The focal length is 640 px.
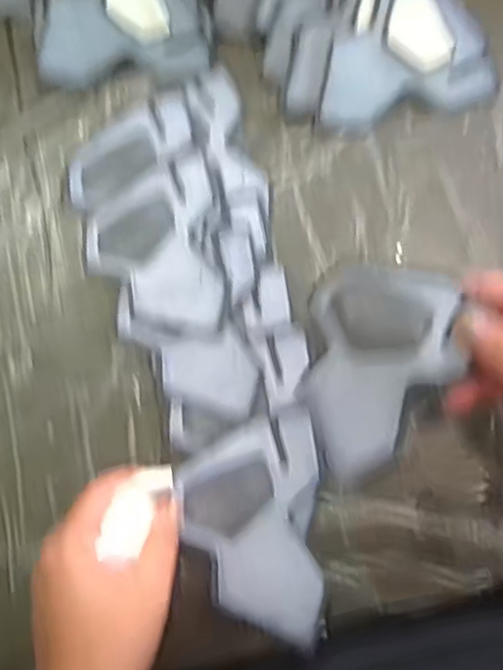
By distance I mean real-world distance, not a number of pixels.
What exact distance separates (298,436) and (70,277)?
0.192 m

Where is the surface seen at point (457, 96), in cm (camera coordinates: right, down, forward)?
(14.7, -17.2, 42.9)

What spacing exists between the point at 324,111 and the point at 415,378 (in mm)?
201

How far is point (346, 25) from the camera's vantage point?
41.8 centimetres

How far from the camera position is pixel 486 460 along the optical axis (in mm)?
408

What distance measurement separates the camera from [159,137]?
0.452 meters

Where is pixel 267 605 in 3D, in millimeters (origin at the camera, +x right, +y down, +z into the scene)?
(11, 155, 406)

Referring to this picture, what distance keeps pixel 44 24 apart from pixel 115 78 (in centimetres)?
6.2

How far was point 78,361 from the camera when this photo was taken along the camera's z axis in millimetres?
446

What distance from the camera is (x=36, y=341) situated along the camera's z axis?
0.452 meters

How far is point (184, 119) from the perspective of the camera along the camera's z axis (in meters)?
0.452

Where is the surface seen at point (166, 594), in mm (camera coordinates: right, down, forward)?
(-45, 135, 369)

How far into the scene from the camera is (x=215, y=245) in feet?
1.428

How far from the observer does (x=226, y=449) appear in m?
0.420

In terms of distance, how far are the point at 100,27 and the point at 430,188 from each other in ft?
0.862

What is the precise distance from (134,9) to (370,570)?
0.404 m

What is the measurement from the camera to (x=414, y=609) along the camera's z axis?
1.327 feet

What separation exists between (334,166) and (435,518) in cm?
24.0
